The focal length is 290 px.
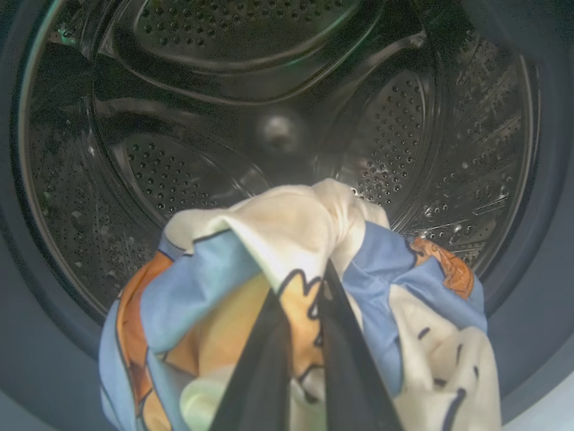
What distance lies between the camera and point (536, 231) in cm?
16.0

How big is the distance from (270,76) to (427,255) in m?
0.385

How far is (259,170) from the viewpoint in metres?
0.483

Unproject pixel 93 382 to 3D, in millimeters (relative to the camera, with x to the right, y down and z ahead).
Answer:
(-113, 98, 171)

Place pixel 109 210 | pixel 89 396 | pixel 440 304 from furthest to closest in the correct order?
1. pixel 109 210
2. pixel 89 396
3. pixel 440 304

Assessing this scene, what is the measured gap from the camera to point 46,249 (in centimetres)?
16.9

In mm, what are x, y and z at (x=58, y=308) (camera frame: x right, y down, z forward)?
(-130, 53, 171)

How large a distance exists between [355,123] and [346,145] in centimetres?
3.5

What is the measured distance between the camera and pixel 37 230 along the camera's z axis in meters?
0.162

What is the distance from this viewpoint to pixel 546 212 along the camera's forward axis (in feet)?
0.497

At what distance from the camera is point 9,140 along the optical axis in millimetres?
134

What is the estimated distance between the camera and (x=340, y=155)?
458 millimetres

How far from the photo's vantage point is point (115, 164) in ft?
1.425

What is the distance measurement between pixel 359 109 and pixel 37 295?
1.339 feet

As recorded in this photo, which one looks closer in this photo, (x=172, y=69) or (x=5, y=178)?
(x=5, y=178)

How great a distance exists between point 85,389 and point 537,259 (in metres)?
0.274
